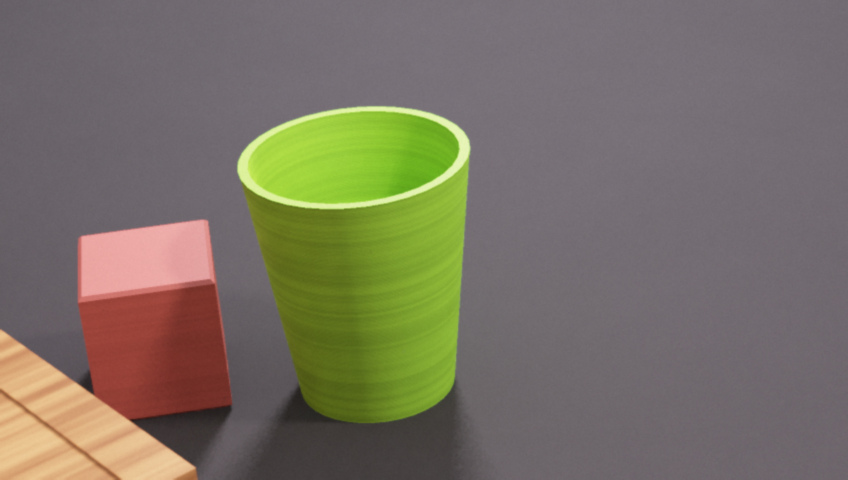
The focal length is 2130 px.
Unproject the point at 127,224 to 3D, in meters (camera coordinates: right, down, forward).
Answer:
(-0.113, -0.006, 0.812)

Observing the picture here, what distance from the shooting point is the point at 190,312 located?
671 millimetres

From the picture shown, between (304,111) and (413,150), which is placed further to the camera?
(304,111)

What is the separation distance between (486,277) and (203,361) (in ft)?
0.39

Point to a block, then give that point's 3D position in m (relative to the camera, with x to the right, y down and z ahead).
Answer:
[153,320], at (-0.085, 0.025, 0.670)

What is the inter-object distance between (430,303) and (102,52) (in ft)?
1.19

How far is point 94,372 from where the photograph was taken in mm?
676

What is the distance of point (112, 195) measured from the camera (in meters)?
0.84

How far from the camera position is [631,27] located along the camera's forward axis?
37.16 inches

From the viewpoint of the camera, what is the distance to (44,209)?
0.83 metres

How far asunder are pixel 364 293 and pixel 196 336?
64 mm

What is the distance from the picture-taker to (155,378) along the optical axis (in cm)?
68.0

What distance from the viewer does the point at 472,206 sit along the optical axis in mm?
802

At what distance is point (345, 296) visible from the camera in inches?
25.41

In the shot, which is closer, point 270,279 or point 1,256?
point 270,279

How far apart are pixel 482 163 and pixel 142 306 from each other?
0.677ft

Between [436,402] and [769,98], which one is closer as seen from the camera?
[436,402]

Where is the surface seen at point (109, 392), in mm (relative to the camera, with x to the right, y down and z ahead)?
(-100, 49, 680)
